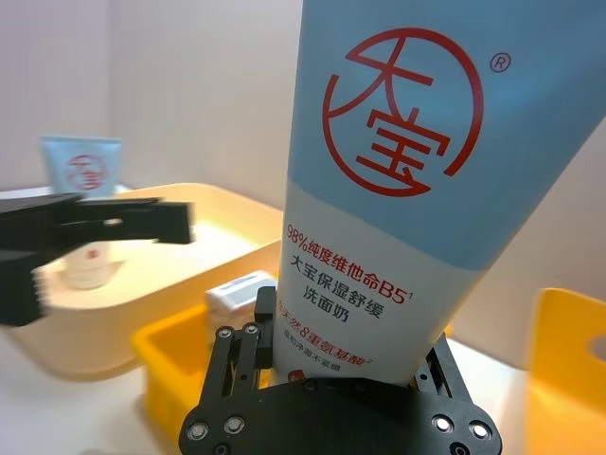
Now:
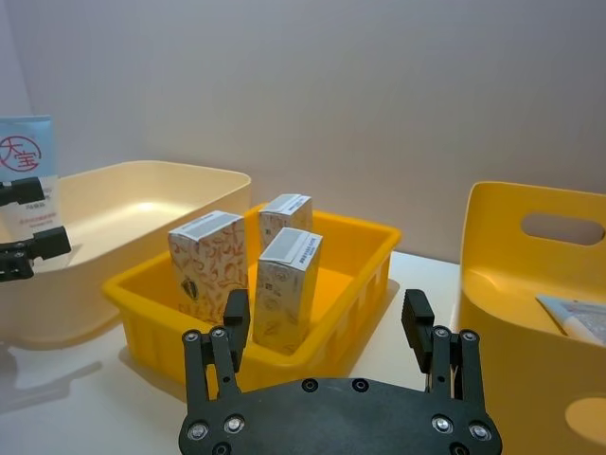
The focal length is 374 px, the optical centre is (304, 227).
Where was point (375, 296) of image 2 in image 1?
hidden
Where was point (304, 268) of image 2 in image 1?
hidden
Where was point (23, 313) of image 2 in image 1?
[52, 341]
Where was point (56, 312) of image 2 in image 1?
[83, 347]
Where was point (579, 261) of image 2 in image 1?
out of view
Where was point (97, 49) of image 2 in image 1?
[179, 72]
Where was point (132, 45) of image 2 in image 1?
[212, 75]
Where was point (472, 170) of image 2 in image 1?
[542, 271]
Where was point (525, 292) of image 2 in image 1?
[585, 424]
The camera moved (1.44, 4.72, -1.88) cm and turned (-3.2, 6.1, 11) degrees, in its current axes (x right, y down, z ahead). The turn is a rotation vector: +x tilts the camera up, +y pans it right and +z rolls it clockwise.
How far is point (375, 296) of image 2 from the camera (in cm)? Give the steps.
Match in image 1: hidden, so can't triangulate
Depth ~ 38.1 cm
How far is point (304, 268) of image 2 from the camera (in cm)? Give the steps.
Match in image 1: hidden, so can't triangulate
Depth ~ 25.8 cm
